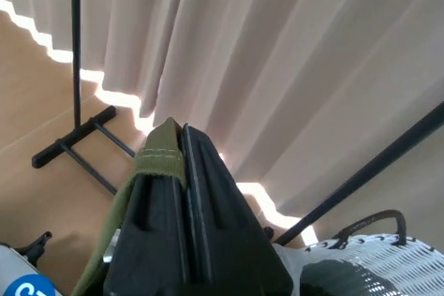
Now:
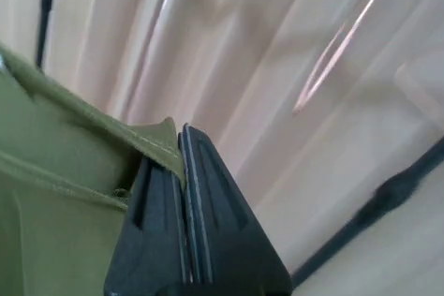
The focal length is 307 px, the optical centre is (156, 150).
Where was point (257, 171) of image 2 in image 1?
[327, 76]
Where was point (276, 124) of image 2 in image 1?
[358, 14]
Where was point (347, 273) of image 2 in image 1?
[427, 186]
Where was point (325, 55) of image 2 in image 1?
out of view
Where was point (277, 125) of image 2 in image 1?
[359, 16]
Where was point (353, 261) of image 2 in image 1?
[436, 173]
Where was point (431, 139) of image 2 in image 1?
out of view
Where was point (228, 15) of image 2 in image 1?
out of view
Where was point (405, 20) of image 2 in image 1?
out of view
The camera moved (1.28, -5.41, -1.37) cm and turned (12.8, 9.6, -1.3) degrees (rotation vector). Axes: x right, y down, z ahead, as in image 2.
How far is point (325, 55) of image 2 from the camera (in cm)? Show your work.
In image 1: out of view, so can't triangulate
Depth: about 61.5 cm
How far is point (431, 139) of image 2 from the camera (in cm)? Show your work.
In image 1: out of view, so can't triangulate
Depth: about 58.0 cm
